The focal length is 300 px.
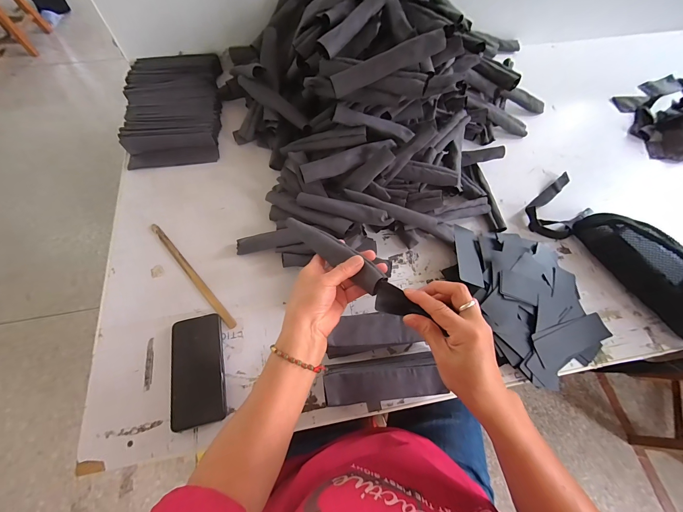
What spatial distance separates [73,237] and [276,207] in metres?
1.436

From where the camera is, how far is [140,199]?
61.7 centimetres

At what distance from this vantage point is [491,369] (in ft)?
1.022

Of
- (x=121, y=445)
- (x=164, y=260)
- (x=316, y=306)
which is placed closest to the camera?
(x=316, y=306)

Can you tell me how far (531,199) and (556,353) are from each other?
0.330m

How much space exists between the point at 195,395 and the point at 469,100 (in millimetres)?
795

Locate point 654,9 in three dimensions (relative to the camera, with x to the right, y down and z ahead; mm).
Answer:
(1082, -854, 1032)

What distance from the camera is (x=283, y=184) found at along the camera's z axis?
601mm

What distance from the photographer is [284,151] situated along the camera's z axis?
61.4cm

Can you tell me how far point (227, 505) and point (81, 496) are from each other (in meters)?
1.228

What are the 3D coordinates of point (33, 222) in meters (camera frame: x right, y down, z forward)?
(-1.522, -0.166, 1.473)

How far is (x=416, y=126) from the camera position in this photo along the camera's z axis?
2.014 feet

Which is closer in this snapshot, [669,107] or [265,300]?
[265,300]

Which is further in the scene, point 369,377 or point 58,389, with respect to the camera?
point 58,389

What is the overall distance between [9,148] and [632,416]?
327.5cm

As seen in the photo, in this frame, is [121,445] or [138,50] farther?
[138,50]

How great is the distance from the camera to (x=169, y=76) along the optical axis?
70.8cm

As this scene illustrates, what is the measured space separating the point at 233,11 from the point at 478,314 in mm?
835

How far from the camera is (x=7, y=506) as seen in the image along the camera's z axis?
100.3 centimetres

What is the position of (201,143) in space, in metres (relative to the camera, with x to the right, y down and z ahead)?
(-0.306, -0.247, 0.653)

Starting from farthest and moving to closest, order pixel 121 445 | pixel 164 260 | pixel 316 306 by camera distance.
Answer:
pixel 164 260
pixel 121 445
pixel 316 306

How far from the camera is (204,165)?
664mm

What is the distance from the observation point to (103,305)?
522 mm
